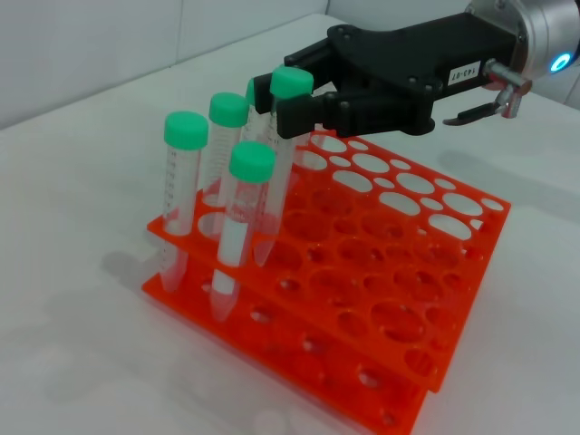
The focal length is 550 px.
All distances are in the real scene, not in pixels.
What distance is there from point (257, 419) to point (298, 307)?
2.43 inches

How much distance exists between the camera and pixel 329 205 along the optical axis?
1.176 ft

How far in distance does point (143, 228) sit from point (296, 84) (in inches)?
6.27

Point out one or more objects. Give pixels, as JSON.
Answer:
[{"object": "tube", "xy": [275, 181]}]

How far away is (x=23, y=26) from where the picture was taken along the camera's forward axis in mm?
412

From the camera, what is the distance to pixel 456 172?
1.792 feet

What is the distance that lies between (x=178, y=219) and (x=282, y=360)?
0.312ft

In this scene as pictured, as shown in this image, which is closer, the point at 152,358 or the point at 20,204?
the point at 152,358

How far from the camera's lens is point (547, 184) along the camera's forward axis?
22.32 inches

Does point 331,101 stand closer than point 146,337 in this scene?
Yes

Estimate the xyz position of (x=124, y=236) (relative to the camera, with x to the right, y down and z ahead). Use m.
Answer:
(-0.105, 0.011, 0.366)

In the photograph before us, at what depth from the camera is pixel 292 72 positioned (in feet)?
0.924

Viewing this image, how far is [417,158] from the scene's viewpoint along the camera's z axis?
1.815 feet

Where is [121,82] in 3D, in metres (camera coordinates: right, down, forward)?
(-0.157, -0.133, 0.540)

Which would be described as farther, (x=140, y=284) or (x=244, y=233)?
(x=140, y=284)

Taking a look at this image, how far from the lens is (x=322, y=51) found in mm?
307

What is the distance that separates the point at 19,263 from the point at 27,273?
0.033ft

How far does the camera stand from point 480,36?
0.988 ft
